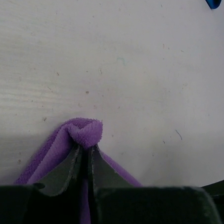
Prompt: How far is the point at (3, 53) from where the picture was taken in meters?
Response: 0.129 metres

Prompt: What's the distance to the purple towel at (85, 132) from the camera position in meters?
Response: 0.129 metres

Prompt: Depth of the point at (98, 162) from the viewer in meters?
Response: 0.101 metres

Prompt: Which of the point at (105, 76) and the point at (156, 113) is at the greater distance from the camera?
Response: The point at (156, 113)

